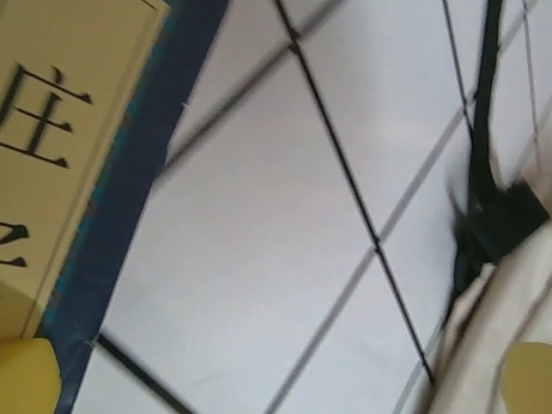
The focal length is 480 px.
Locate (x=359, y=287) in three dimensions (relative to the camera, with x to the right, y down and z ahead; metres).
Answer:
(0.036, 0.034, 0.203)

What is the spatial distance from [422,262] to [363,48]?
0.394 ft

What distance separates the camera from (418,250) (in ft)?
0.784

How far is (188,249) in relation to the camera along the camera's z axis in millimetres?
132

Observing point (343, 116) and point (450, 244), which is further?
point (450, 244)

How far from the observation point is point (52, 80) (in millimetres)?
94

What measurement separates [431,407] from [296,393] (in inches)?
4.83

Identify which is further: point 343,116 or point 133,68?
point 343,116

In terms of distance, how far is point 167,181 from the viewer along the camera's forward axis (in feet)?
0.401

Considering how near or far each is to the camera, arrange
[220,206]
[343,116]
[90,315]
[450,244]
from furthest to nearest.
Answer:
[450,244] → [343,116] → [220,206] → [90,315]

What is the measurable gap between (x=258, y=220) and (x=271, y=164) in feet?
0.060

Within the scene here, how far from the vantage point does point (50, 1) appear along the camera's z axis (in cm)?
9.1

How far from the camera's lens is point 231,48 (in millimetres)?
130

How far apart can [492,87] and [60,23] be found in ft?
0.805

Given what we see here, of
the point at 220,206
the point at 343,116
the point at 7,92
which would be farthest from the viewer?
the point at 343,116

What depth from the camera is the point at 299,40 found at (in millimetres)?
149

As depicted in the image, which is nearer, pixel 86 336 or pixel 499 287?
pixel 86 336

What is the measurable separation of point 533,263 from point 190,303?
236mm

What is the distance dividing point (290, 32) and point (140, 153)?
65mm

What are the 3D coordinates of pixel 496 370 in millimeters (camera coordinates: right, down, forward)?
(137, 101, 296)

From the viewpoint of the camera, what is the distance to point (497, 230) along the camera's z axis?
0.238 meters

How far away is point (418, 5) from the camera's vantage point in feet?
0.650

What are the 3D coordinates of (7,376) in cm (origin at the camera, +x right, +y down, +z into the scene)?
(-4.5, 2.8, 8.0)
